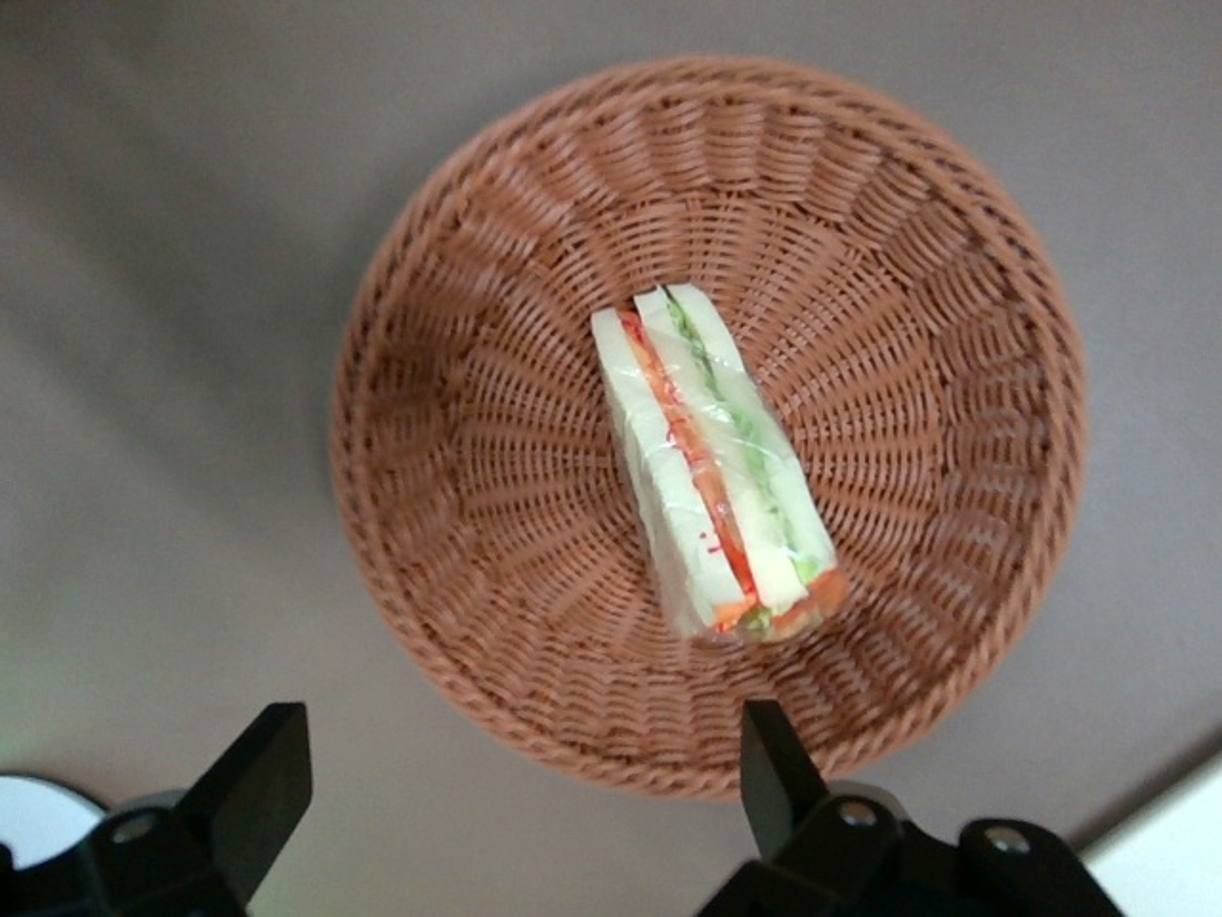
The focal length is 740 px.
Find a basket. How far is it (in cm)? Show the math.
Pixel: (919, 247)
Edge pixels: (334, 408), (1083, 446)
Apparent size = sqrt((1083 - 334)^2 + (446 - 408)^2) = 750 px
Physical size: about 28.6 cm
Distance = focal length * physical size / apparent size = 740 * 28.6 / 750 = 28.2 cm
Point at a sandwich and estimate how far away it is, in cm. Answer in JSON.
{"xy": [709, 469], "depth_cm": 24.0}
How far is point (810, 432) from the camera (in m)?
0.32
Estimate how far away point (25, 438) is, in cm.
36.8
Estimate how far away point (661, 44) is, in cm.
30.4
